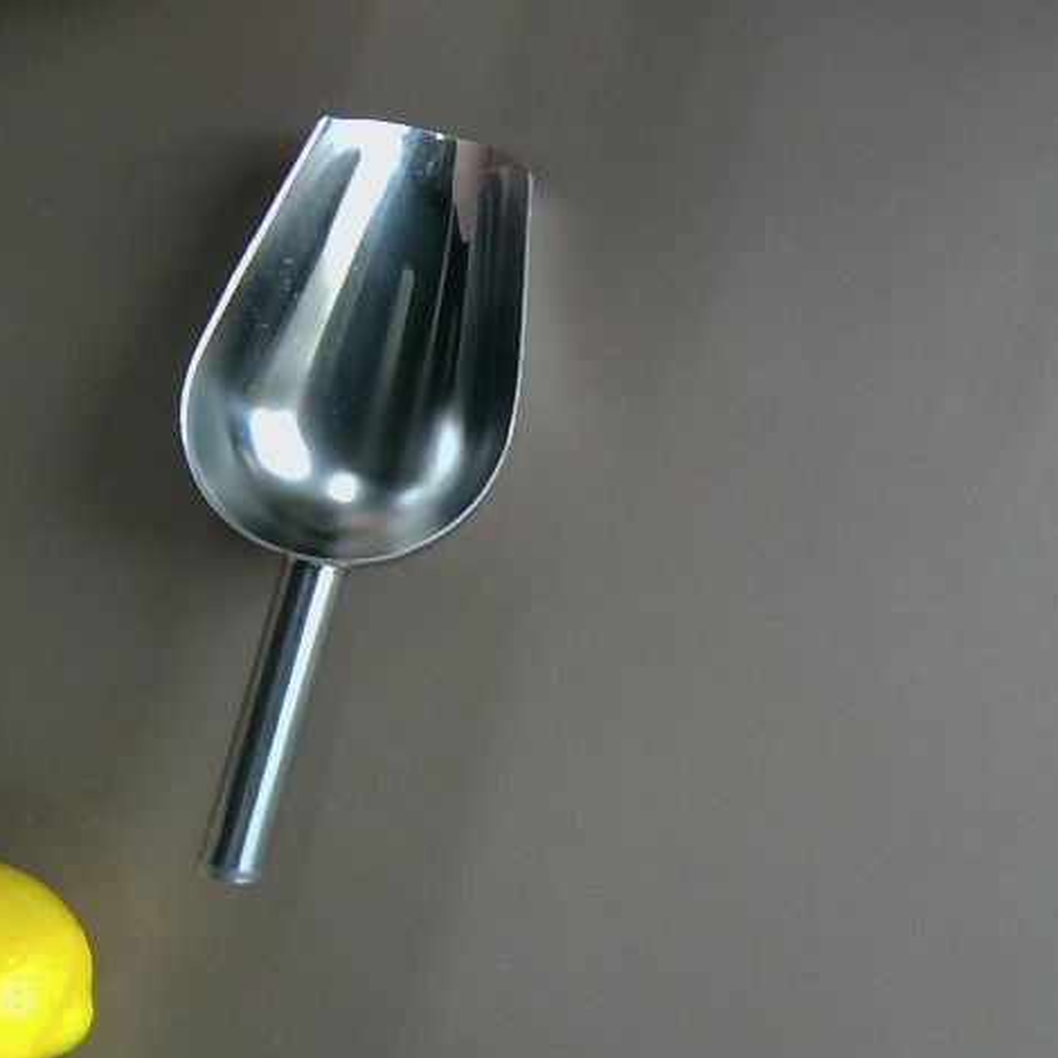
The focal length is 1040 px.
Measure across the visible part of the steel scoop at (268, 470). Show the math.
True span: about 7.5 cm
Edges: (180, 426), (419, 546)
Span in the image = sqrt((419 - 180)^2 + (546 - 426)^2) = 267 px
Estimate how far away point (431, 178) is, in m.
0.332
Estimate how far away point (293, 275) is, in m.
0.318
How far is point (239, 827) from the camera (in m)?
0.294
